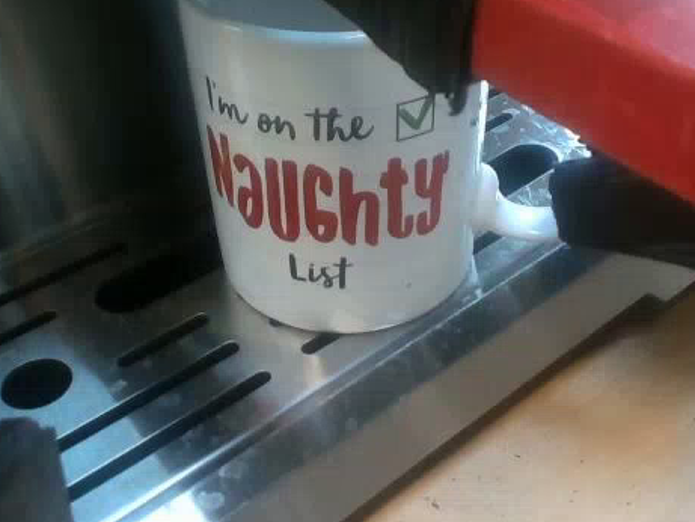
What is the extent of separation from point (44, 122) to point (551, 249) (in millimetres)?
161

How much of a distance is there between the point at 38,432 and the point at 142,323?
15.5 centimetres

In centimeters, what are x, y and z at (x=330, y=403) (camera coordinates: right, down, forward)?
(-0.4, 3.8, 24.7)

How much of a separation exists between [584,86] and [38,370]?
7.54 inches

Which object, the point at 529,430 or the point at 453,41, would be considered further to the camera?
the point at 529,430

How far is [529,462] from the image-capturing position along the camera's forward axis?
0.294 metres

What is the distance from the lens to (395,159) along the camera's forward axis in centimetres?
21.9

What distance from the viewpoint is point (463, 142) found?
0.759 ft

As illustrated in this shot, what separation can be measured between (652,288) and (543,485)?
3.24 inches

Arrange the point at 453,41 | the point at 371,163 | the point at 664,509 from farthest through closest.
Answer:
the point at 664,509
the point at 371,163
the point at 453,41

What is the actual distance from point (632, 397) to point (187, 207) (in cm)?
16.5

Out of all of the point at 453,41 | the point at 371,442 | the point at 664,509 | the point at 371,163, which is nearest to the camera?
the point at 453,41

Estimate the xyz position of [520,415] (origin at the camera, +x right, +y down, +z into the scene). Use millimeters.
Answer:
(59, 52, 308)

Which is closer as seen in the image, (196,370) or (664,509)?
(196,370)

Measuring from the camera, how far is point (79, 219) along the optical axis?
0.304 metres

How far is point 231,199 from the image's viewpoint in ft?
0.786

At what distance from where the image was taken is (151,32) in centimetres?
28.8

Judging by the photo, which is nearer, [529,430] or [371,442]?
[371,442]

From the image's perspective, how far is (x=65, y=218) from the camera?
0.302 metres

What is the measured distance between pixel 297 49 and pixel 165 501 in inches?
4.40

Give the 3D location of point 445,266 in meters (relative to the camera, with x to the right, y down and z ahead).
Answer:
(0.028, 0.002, 0.260)

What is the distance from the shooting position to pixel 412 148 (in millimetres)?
219

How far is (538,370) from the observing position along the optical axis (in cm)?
29.3
